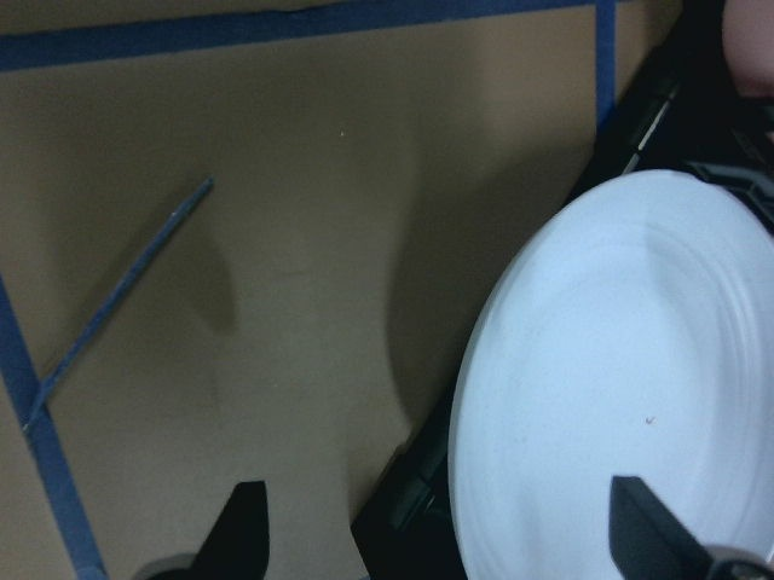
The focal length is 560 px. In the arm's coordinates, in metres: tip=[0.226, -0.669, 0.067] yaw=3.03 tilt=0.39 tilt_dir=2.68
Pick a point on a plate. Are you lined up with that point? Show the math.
Plate: at (630, 387)
Spot straight below the gripper: (355, 393)
Offset right in the picture ≈ 0.115 m
Offset up in the picture ≈ -0.006 m
Picture right, in the arm's axes = (cos(yaw), sin(yaw)) = (cos(3.03), sin(3.03)) = (-0.994, 0.111)
Picture up, in the arm's axes = (-sin(yaw), cos(yaw)) = (-0.111, -0.994)
Move = offset right × picture right + offset up × picture up = 0.115 × (-0.994, 0.111) + (-0.006) × (-0.111, -0.994) = (-0.114, 0.019) m
New position = tip + move = (0.226, -0.669) + (-0.114, 0.019) = (0.112, -0.650) m
Length of the move = √((-0.114)² + 0.019²) = 0.116 m
Lined up (within 0.02 m)? 0.116 ≥ 0.02, so no
